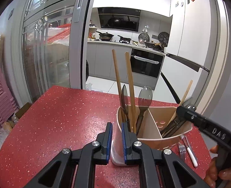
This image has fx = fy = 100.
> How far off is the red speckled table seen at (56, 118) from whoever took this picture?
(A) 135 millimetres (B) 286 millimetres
B
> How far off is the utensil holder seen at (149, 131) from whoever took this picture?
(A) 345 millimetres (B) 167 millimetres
B
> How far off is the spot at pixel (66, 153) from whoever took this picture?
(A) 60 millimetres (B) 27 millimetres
A
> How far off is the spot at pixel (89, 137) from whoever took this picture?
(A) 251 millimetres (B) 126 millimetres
A
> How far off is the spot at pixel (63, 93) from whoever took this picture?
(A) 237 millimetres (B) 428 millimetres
B
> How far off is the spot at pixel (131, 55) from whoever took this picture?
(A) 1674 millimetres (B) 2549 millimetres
A
